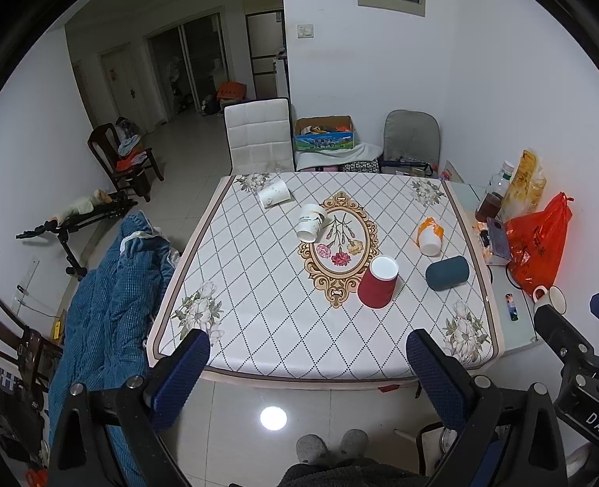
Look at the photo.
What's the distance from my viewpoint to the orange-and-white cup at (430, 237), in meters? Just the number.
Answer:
0.575
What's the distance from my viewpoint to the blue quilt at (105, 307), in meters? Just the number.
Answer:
0.915
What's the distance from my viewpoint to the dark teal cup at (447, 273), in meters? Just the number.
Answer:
0.503
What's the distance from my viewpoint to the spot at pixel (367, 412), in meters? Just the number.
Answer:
0.922
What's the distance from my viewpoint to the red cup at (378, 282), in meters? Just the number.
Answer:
0.468
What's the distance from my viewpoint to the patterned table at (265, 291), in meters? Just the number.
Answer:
0.578
